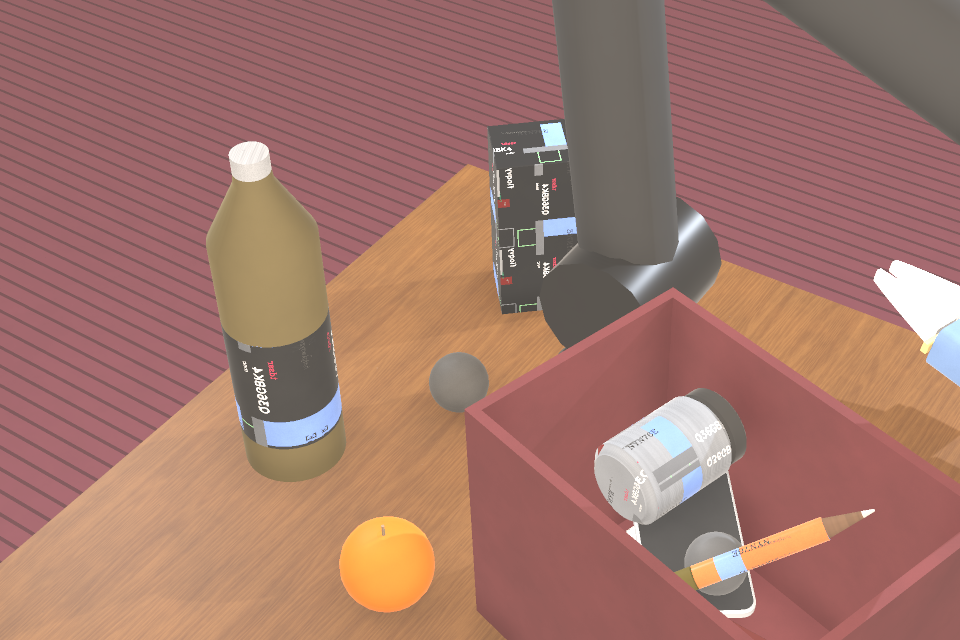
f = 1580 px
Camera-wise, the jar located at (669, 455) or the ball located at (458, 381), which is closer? the jar
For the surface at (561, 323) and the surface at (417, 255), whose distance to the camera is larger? the surface at (417, 255)
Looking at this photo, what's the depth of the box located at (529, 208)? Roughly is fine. roughly 1.4 meters
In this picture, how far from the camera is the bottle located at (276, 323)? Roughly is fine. roughly 1.2 meters
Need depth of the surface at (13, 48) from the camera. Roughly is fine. roughly 3.5 meters
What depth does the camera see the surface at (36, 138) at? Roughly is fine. roughly 3.3 meters
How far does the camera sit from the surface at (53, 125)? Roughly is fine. roughly 3.3 meters
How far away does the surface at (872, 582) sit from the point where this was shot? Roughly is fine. roughly 1.1 meters
